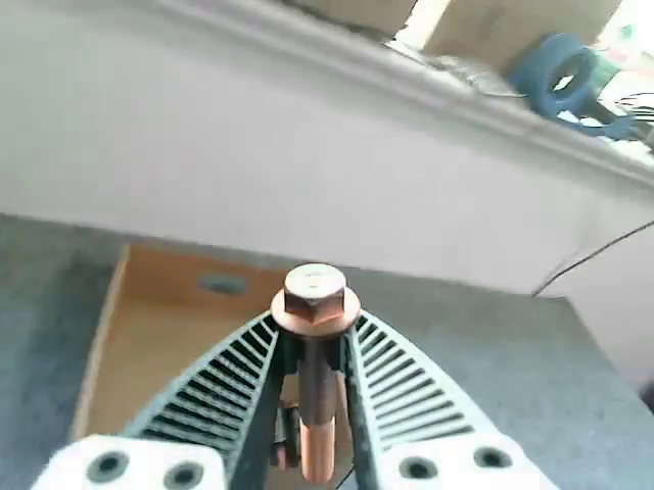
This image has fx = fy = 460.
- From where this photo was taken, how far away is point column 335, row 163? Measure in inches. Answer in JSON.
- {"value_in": 19}
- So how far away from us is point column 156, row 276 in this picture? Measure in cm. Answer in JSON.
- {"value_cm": 39}
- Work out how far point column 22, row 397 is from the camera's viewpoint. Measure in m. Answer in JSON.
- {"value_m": 0.32}
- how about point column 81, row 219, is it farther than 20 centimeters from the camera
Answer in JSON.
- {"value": true}
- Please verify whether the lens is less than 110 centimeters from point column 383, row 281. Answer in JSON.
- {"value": true}
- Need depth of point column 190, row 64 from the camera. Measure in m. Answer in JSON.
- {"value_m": 0.38}
